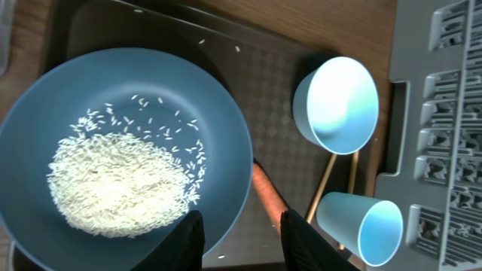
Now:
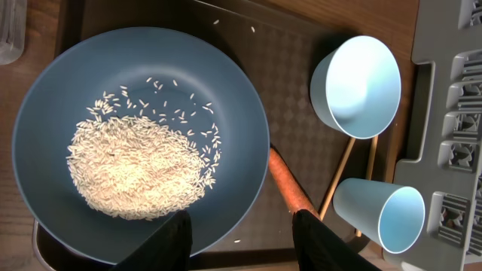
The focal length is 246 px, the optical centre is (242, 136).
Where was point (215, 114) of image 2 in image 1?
[200, 131]
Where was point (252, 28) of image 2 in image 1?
[237, 48]
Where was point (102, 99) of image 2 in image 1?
[86, 116]
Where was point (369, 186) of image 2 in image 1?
[350, 200]
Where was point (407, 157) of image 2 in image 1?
[387, 171]
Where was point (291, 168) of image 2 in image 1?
[275, 182]
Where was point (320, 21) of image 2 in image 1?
[302, 41]
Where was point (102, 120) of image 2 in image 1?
[86, 137]
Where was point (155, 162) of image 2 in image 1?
[139, 179]
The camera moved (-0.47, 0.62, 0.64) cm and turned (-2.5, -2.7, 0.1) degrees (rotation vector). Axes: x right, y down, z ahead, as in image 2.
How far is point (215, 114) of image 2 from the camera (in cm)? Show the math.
Same point in image 1: (200, 131)
Lens distortion: small
With the camera's turn undone = (200, 131) rotated by (2.5, 2.7, -0.1) degrees = (212, 120)
Parallax in y = 120 - 114 = 6 px, too small to triangulate
Depth ≈ 26.3 cm
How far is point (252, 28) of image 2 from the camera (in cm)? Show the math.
Same point in image 1: (237, 48)
Lens distortion: small
With the camera's turn undone = (237, 48) rotated by (2.5, 2.7, -0.1) degrees = (248, 36)
Parallax in y = 36 - 28 = 8 px, too small to triangulate
Depth ≈ 27.7 cm
